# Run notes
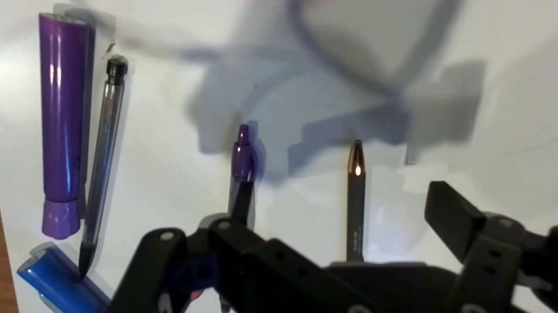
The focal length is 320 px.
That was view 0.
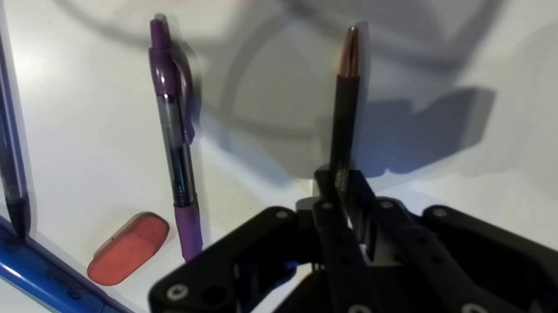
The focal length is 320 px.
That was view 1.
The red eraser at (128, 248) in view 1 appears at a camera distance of 19 centimeters.
